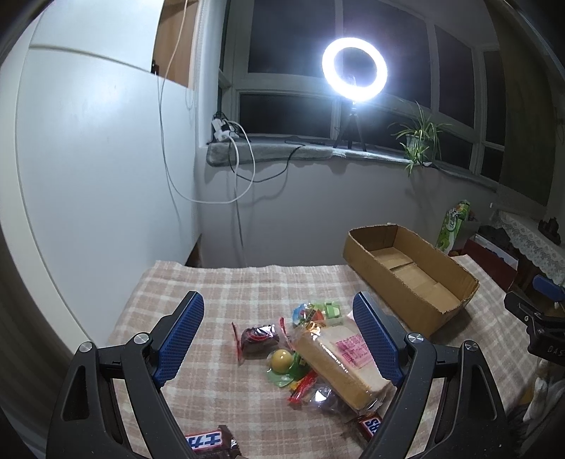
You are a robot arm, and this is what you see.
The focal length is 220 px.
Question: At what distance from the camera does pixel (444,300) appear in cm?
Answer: 29.4

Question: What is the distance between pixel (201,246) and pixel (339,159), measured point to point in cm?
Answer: 59.5

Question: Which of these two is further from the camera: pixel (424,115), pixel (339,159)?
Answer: pixel (424,115)

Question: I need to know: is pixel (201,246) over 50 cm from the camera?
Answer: Yes

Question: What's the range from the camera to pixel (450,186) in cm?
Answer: 74.1

